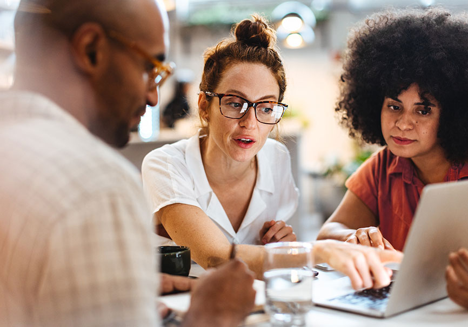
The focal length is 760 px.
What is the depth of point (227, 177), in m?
1.710
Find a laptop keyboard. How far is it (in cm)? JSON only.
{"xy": [367, 298], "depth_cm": 118.7}
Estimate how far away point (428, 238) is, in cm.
110.7
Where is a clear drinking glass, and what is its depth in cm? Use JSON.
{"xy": [288, 282], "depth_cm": 107.6}
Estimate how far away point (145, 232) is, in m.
0.917
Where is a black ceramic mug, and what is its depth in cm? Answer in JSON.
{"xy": [174, 259], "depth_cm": 123.0}
